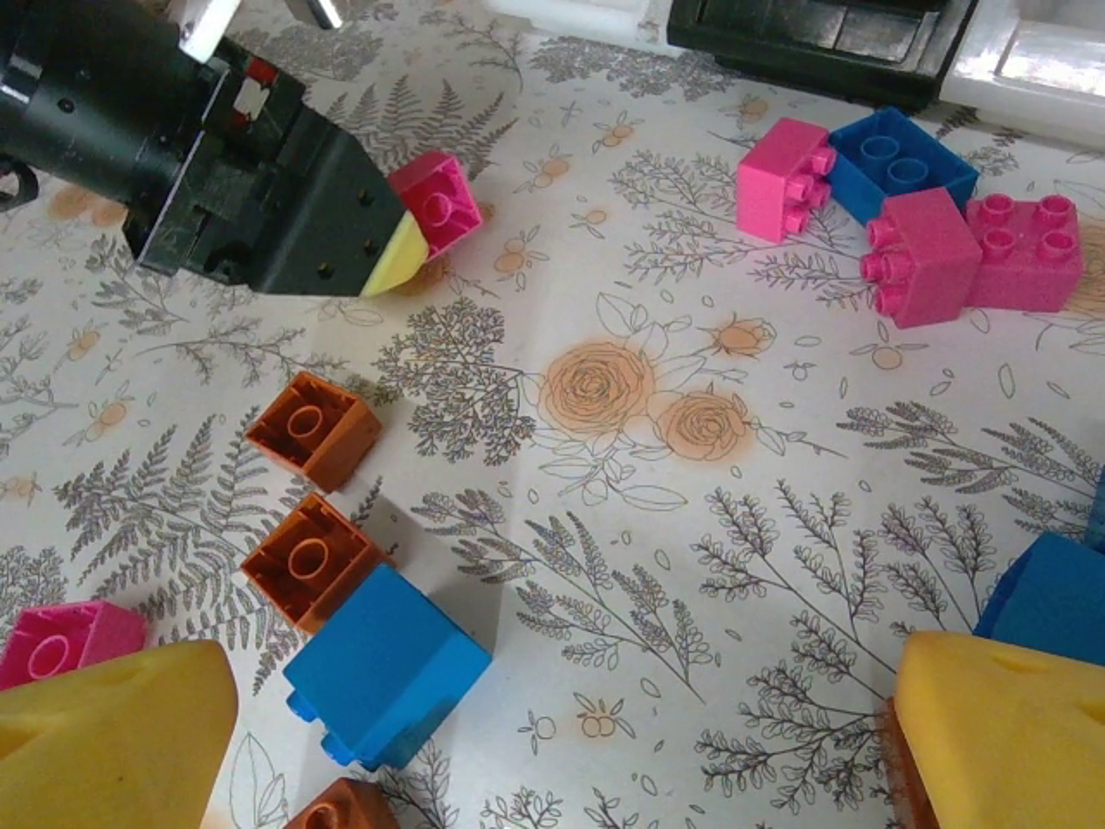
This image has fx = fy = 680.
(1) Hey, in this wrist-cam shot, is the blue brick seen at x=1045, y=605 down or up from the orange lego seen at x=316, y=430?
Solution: down
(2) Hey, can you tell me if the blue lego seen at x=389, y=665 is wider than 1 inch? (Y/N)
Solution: Y
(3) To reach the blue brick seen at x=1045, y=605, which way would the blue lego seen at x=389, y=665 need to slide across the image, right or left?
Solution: right
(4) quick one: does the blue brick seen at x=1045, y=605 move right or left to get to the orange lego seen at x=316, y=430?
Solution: left
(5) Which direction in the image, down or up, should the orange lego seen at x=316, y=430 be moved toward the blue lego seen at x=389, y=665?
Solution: down
